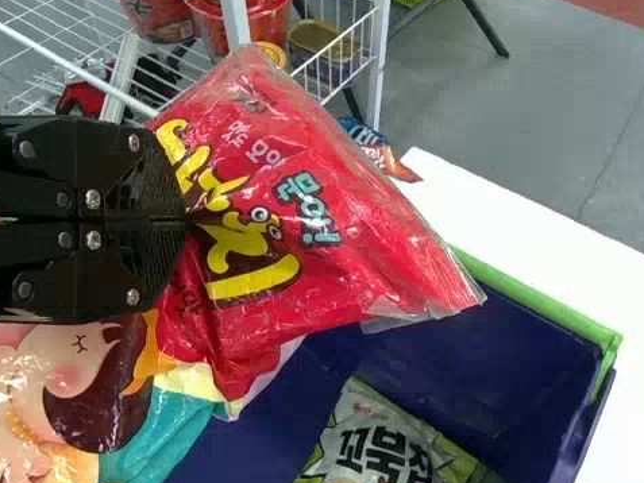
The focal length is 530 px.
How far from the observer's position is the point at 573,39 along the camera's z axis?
1.712m

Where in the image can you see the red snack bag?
[319,205]

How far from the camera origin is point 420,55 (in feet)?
5.388

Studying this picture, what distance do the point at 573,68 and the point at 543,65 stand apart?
0.099 metres

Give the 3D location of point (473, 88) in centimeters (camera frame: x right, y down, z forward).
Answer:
(45.7, -46.5, 155.9)

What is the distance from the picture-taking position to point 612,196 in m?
1.333

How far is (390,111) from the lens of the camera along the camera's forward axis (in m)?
1.495

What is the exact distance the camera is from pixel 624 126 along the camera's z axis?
147.9 cm

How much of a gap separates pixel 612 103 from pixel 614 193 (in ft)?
1.232

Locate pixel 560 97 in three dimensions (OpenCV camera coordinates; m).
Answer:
(0.725, -0.438, 1.543)

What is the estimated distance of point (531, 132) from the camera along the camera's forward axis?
1.459 m

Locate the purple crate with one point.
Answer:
(479, 355)

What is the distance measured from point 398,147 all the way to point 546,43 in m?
0.735

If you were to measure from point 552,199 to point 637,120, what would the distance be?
0.460 m

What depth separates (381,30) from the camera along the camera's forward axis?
70.7 centimetres

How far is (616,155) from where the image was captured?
1.412 meters
